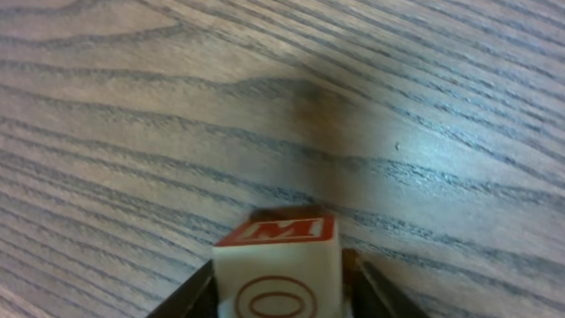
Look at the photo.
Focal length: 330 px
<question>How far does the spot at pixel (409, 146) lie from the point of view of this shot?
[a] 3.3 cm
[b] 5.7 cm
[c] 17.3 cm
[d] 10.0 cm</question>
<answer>[d] 10.0 cm</answer>
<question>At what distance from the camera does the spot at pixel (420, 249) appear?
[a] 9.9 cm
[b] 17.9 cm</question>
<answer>[a] 9.9 cm</answer>
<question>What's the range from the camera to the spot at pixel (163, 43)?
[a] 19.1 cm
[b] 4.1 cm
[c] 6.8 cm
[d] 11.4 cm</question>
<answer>[d] 11.4 cm</answer>
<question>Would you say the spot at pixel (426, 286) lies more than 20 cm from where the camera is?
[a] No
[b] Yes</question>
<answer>[a] No</answer>
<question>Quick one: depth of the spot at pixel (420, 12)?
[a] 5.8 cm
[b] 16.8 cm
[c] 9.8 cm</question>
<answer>[c] 9.8 cm</answer>
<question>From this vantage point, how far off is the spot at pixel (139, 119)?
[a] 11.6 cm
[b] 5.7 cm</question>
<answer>[a] 11.6 cm</answer>
